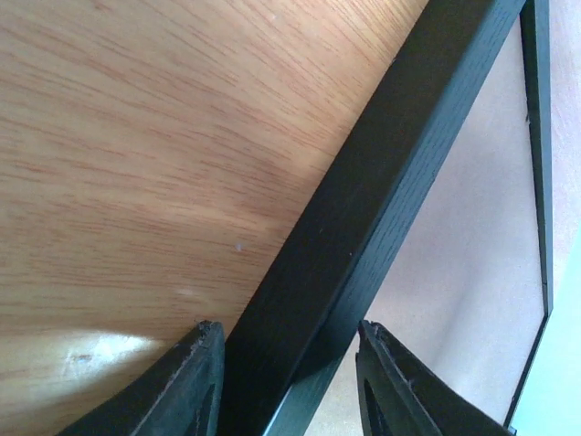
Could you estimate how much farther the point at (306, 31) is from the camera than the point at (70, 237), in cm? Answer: 2.7 cm
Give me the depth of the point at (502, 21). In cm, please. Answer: 11.6 cm
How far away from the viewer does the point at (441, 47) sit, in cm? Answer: 11.2 cm
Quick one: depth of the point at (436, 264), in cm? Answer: 17.1 cm
